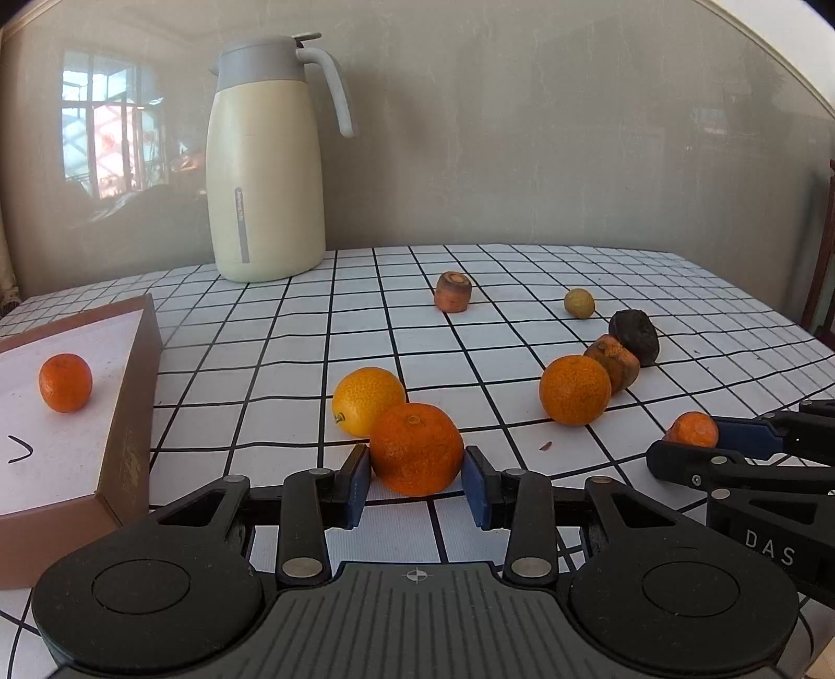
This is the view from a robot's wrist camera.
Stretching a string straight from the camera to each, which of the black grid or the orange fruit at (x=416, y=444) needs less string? The orange fruit
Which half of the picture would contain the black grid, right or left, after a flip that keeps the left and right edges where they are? Left
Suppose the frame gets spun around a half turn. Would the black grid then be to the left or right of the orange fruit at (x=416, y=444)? Right
